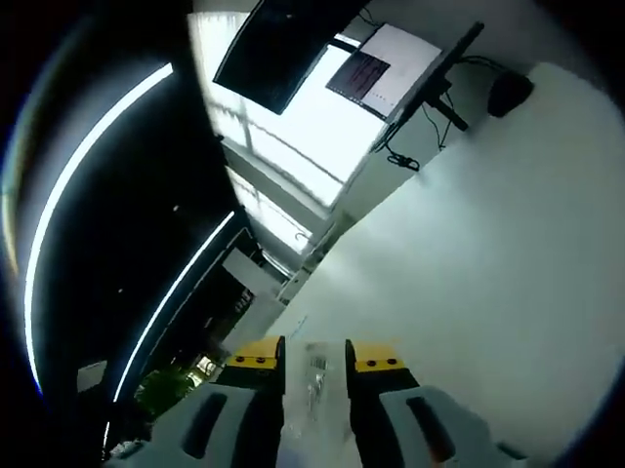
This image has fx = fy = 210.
* **measured distance the white table located at <487, 273> to pixel <263, 152>:** 228.0 cm
* **pixel <226, 126> range from camera:** 194.7 cm
* **viewer distance to the white table located at <487, 273>:** 11.0 cm
* **measured depth of pixel <263, 152>:** 201.8 cm
* **pixel <270, 183> distance to camera:** 233.7 cm
* **lens-to-pixel <224, 102> distance:** 157.0 cm
